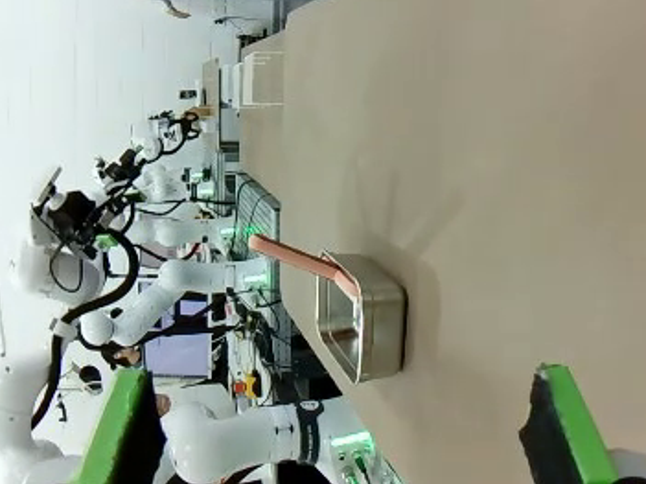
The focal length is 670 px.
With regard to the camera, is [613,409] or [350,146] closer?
[613,409]

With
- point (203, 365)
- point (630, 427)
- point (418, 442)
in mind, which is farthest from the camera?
point (203, 365)

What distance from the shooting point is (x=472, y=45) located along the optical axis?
22.13 inches

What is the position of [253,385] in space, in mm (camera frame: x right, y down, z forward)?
(-263, 537, 2448)

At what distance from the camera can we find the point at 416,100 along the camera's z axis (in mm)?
681

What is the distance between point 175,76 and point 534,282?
4744mm

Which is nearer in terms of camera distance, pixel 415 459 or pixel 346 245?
pixel 415 459

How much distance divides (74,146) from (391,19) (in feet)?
14.72

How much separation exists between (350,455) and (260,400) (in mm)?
1210

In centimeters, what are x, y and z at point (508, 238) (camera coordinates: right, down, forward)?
(14.8, -0.2, 52.0)

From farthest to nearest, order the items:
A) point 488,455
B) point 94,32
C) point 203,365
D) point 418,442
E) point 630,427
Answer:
1. point 94,32
2. point 203,365
3. point 418,442
4. point 488,455
5. point 630,427

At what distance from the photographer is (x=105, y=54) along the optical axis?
4675 mm

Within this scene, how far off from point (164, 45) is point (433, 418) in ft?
15.16

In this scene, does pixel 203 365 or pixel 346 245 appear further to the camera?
pixel 203 365

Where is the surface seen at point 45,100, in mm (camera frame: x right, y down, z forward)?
(-2081, -1031, 4603)

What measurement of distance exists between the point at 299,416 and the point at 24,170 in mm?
4152

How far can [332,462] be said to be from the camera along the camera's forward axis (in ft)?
4.08

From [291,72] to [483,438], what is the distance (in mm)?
850

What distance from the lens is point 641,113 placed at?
0.36m

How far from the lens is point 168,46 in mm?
4795

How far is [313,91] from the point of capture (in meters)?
1.08

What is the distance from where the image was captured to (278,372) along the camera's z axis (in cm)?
231.6

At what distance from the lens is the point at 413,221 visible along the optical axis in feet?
2.32
